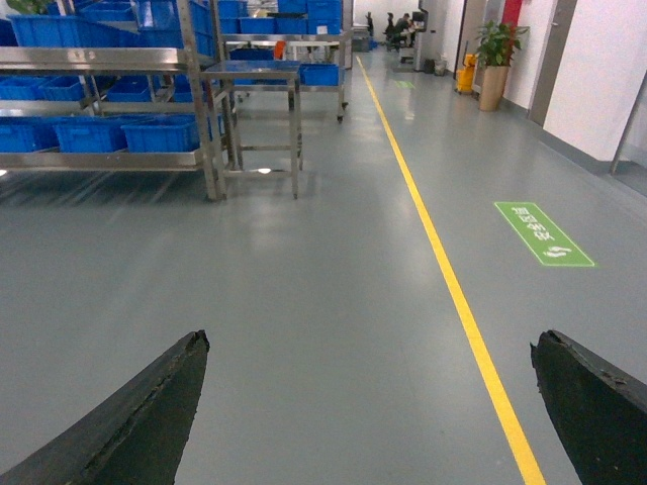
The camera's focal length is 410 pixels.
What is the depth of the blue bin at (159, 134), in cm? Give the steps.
Real size ≈ 39.5 cm
Edges: (126, 137), (198, 132)
Size in the image = √((198 - 126)² + (137 - 132)²) = 72 px
Depth = focal length · real size / size in the image = 410 · 39.5 / 72 = 224.9 cm
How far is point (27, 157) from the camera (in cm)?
232.3
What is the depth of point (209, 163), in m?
2.48
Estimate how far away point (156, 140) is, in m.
2.30
